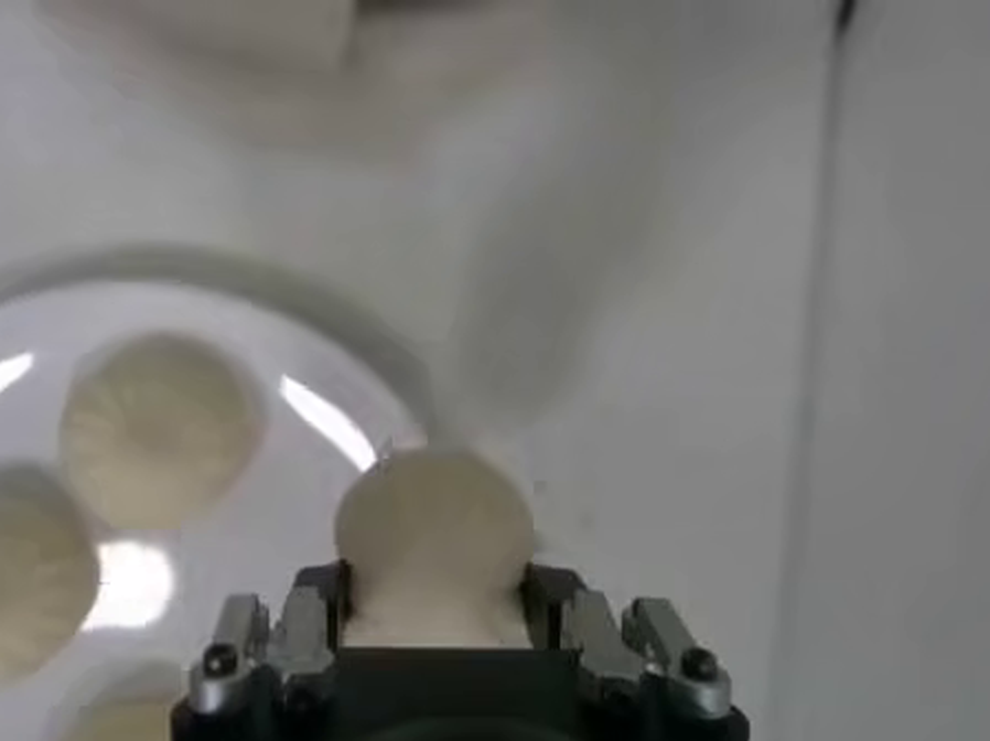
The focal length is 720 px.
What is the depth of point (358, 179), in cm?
41.8
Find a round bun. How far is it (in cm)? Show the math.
Location: (159, 426)
Edge pixels: (76, 487), (238, 380)
Span in the image = √((238 − 76)² + (487 − 380)²) = 194 px
Physical span ≈ 10.1 cm
Depth = focal length × physical span ÷ span in the image = 720 × 10.1 ÷ 194 = 37.5 cm
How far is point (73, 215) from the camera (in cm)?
38.8
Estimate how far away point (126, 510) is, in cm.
38.2
